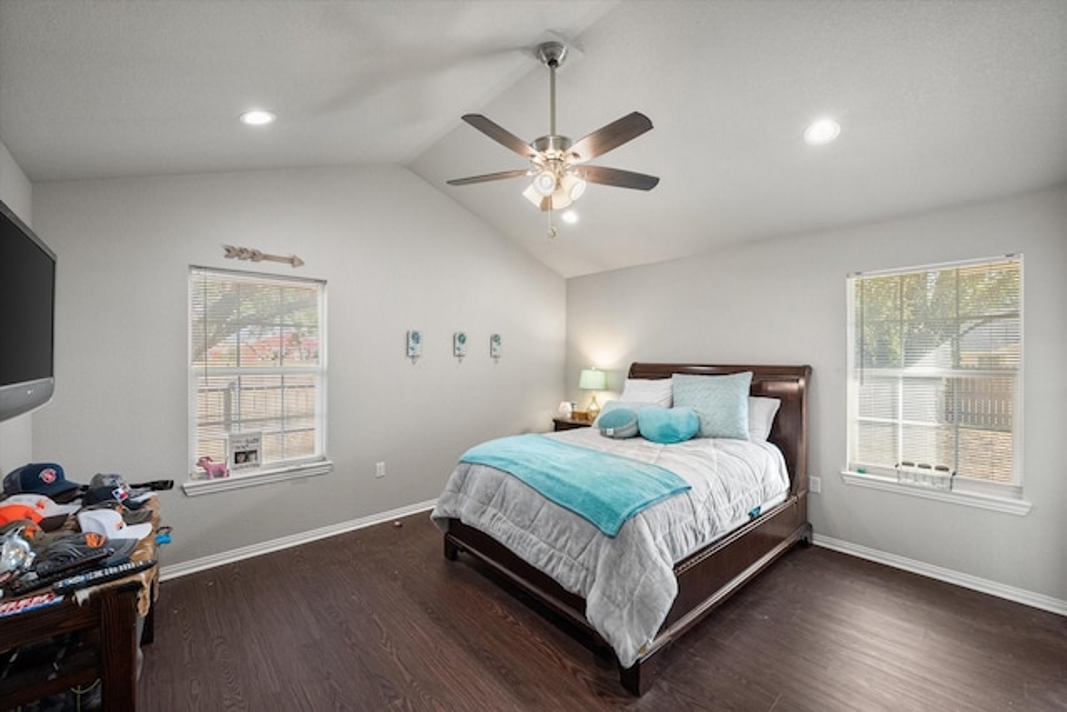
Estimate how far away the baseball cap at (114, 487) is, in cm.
202.9
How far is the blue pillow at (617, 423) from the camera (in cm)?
348.4
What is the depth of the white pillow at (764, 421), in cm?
343.0
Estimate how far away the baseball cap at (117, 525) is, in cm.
159.3
